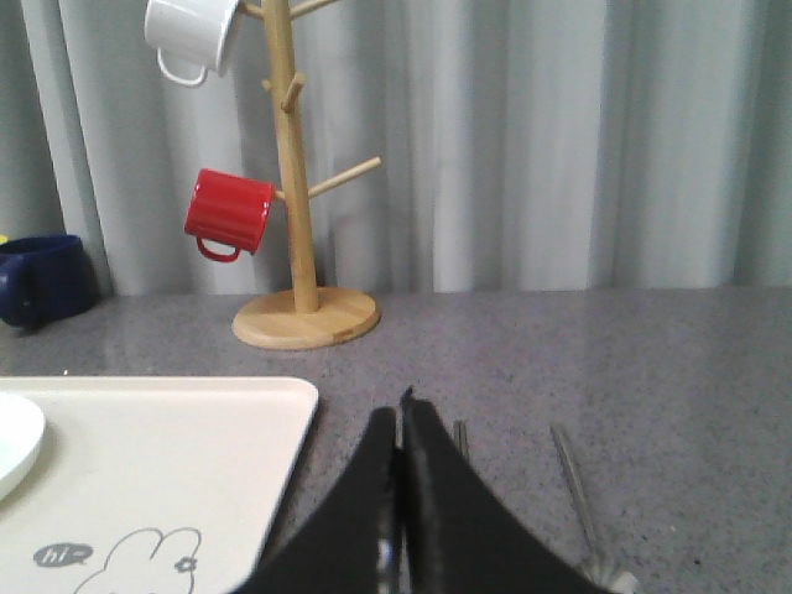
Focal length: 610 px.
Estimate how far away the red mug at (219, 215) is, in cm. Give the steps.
Physical span ≈ 6.8 cm
Edge pixels: (188, 208), (265, 227)
Span in the image = √((265 − 188)² + (227 − 208)²) = 79 px
Depth = focal length × physical span / span in the image = 610 × 6.8 / 79 = 52.5 cm
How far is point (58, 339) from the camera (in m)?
0.61
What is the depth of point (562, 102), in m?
0.64
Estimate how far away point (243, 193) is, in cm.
55.7
